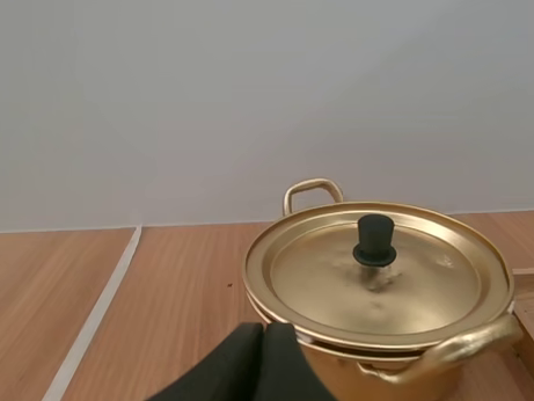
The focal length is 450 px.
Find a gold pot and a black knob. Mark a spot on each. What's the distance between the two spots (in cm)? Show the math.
Gold pot: at (394, 292), depth ≈ 26.3 cm
Black knob: at (373, 252), depth ≈ 28.3 cm
Difference across the image ≈ 2.5 cm
Depth difference = 28.3 - 26.3 = 2.0 cm
Total distance = sqrt(difference across the image^2 + depth difference^2) = sqrt(2.5^2 + 2.0^2) = 3.2 cm
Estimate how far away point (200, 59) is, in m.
0.416
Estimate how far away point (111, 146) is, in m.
0.451
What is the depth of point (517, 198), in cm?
51.0
